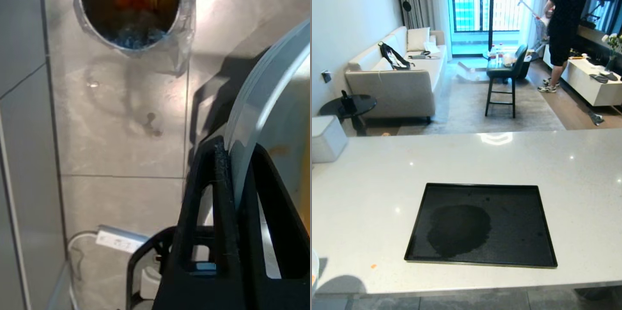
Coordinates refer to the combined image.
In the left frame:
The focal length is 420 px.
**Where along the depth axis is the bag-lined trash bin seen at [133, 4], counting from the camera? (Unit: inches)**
39.3 in from the camera.

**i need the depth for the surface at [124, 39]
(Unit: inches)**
Its depth is about 33.7 in.

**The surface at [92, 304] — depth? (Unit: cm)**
Maybe 152.0 cm.

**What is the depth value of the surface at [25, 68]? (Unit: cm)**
Its depth is about 90.5 cm.

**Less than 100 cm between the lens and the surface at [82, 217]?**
No.

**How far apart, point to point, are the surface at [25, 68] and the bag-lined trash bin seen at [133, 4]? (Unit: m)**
Around 0.293 m.

